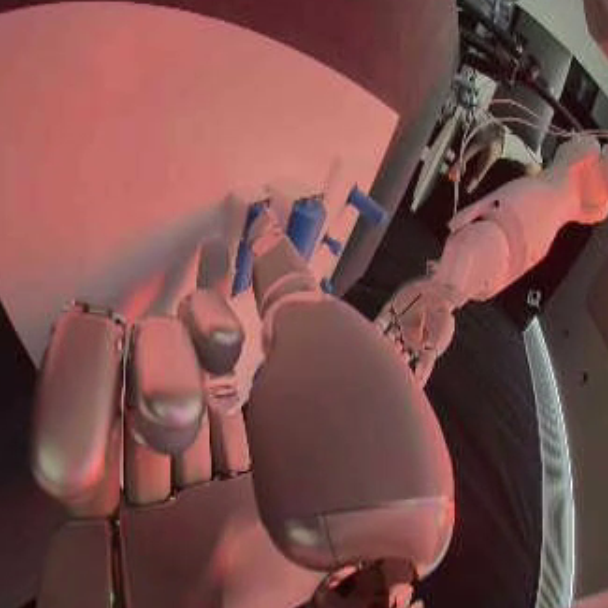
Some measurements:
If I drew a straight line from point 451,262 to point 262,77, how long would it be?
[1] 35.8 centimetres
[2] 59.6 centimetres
[1]
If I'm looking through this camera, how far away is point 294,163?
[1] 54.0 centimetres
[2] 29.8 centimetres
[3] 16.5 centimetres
[3]
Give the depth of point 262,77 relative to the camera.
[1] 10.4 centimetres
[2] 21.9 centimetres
[1]
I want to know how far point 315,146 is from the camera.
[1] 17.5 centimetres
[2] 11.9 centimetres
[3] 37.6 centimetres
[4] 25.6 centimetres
[1]
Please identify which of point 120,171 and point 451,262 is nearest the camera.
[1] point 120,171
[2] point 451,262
[1]
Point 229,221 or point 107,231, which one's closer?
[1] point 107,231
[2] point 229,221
[1]
